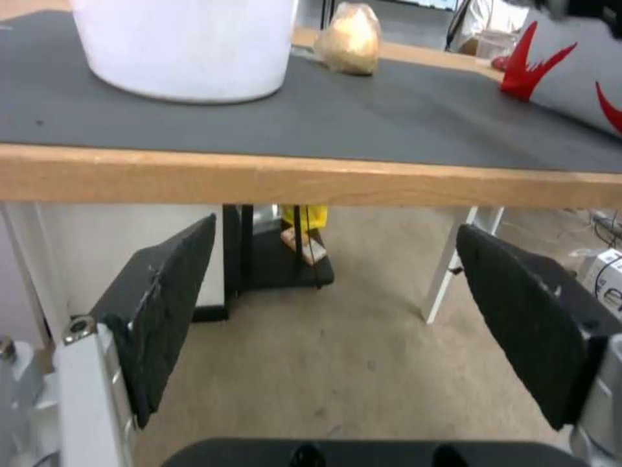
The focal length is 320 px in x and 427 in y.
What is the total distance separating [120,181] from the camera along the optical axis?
8.77 inches

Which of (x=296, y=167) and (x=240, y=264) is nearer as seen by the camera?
(x=296, y=167)

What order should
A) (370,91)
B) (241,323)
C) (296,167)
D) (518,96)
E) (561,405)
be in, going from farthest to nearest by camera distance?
(241,323) → (518,96) → (370,91) → (296,167) → (561,405)

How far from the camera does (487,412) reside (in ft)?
3.42

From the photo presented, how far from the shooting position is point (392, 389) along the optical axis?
105.0 centimetres

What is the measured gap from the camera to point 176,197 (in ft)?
0.77

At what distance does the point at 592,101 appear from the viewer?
1.386 ft

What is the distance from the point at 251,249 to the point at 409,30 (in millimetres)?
2794

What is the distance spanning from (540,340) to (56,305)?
1164 millimetres

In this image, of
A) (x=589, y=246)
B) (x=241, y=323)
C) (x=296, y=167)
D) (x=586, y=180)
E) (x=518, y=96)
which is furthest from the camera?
(x=589, y=246)

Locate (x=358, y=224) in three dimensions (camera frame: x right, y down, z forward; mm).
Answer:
(267, -46, 1735)

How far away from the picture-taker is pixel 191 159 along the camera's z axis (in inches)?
9.07

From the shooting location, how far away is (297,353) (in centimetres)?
109.5

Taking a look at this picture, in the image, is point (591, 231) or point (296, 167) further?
point (591, 231)

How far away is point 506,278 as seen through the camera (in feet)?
0.34

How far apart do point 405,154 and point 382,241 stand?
4.629 feet

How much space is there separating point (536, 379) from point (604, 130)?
1.620 ft

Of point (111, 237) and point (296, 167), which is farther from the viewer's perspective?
point (111, 237)

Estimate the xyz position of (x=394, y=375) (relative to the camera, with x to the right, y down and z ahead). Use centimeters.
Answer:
(29.3, 36.1, 108.9)

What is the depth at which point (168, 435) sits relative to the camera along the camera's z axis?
0.86 m

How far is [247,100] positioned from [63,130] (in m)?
0.15

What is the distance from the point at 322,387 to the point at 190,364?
0.43 meters

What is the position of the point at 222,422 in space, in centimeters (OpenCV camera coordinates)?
(-24.9, 40.1, 90.0)
